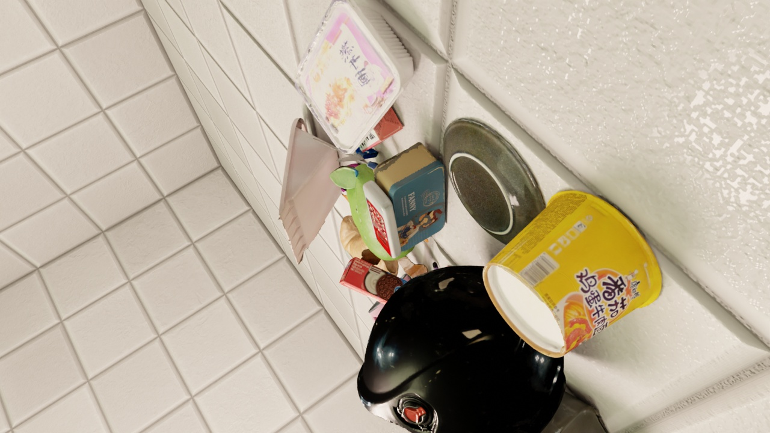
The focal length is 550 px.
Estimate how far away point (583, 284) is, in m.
0.48
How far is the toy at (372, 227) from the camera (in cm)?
97.3
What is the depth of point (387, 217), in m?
0.77
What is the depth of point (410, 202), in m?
0.76
